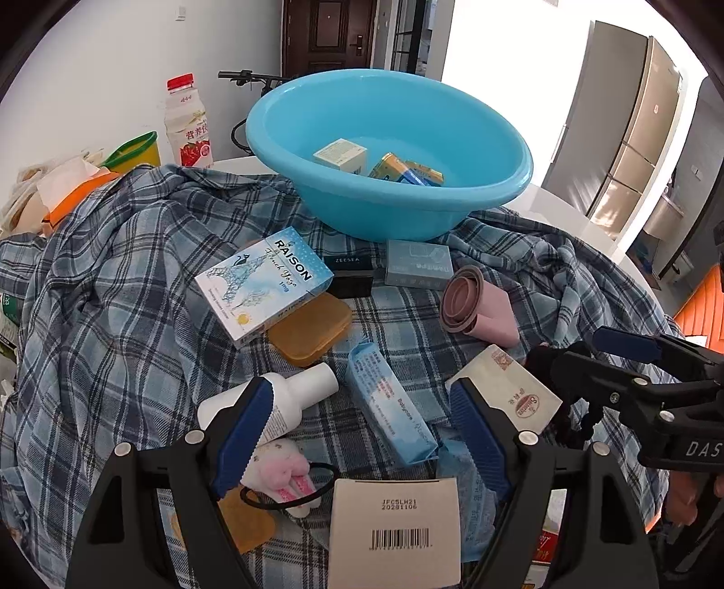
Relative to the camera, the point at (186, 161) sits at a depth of 31.5 centimeters.
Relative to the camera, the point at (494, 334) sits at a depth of 20.7 centimeters.
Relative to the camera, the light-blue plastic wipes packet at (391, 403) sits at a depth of 15.0 centimeters.
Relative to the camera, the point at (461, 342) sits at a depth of 22.4 centimeters.
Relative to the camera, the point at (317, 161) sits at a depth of 29.1 centimeters.
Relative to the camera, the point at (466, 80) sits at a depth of 107.0 centimeters.
